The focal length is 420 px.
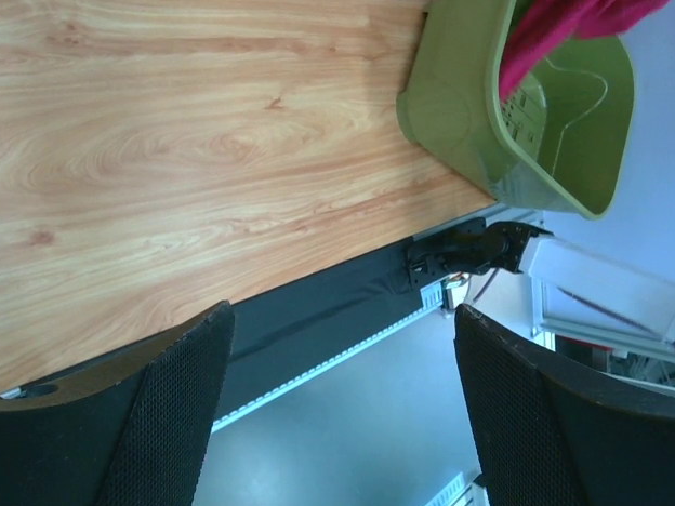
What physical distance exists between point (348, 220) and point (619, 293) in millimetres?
327

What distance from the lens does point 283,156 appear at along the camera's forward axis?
487mm

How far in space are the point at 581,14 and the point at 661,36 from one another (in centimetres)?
19.9

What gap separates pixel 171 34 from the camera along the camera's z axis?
0.399 m

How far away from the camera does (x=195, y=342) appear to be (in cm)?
11.2

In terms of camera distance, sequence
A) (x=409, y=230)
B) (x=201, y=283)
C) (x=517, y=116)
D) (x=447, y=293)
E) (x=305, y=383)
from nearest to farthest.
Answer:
(x=201, y=283) → (x=305, y=383) → (x=409, y=230) → (x=447, y=293) → (x=517, y=116)

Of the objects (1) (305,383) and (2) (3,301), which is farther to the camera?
(1) (305,383)

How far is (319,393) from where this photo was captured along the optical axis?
1.797ft

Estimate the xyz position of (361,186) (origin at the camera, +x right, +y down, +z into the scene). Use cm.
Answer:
(3.3, -8.9, 56.3)

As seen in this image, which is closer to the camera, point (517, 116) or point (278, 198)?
point (278, 198)

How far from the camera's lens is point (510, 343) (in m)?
0.104

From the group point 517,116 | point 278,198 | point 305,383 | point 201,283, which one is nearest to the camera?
point 201,283

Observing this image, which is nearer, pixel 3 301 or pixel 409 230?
pixel 3 301

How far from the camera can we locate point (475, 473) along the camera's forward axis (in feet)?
2.618

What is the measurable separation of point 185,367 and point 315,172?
0.430 m

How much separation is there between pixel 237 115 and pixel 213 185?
0.260ft

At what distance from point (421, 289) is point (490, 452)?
544 mm

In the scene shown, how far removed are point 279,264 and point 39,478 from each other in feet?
1.447

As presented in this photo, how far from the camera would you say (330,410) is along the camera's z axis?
0.561m

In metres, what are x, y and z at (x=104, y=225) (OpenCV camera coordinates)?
(-0.210, -0.025, 0.382)

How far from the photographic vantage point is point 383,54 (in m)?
0.561

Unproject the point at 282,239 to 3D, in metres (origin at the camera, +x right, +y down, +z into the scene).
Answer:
(-0.064, -0.016, 0.498)

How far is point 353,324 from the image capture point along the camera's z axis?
572mm
